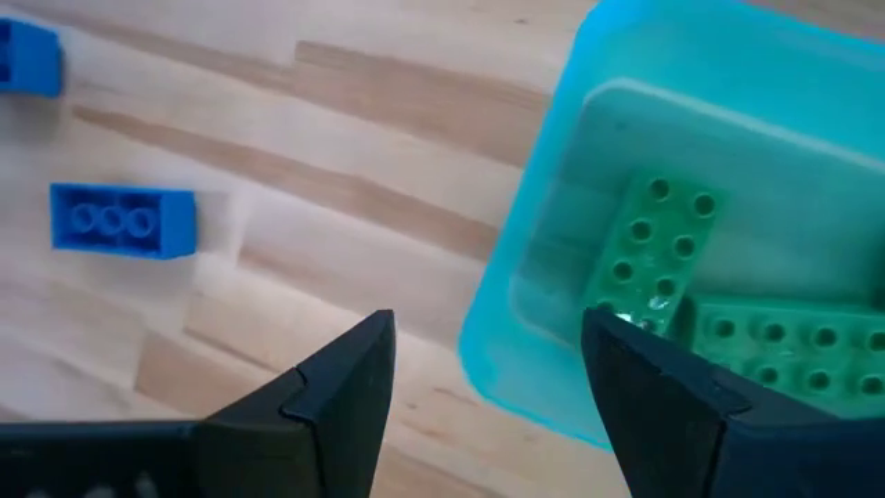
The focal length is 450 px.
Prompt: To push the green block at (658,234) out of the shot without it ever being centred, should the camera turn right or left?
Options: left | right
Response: left

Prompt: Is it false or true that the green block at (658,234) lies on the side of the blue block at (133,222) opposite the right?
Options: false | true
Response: false

